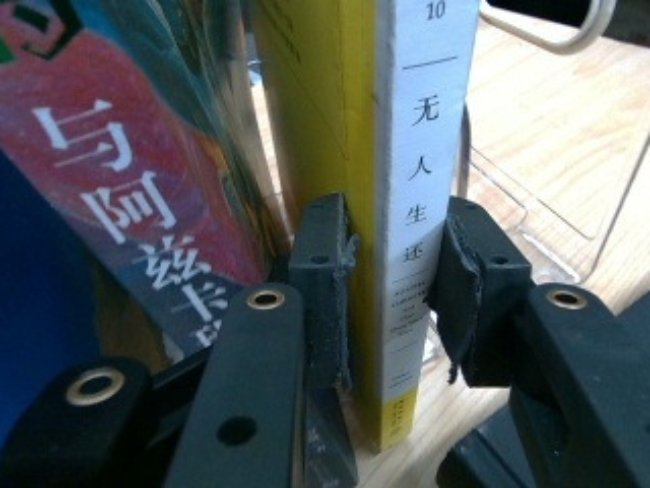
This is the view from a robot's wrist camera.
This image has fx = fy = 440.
Q: depth of the surface at (531, 391)
[centimeters] Answer in JSON.
A: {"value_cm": 7.2}
Q: How far from the camera would you say the surface at (496, 202) is? [centimeters] Answer in JSON.
A: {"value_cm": 24.8}
Q: Depth estimate for the surface at (222, 399), please. [centimeters] Answer in JSON.
A: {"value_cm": 5.4}
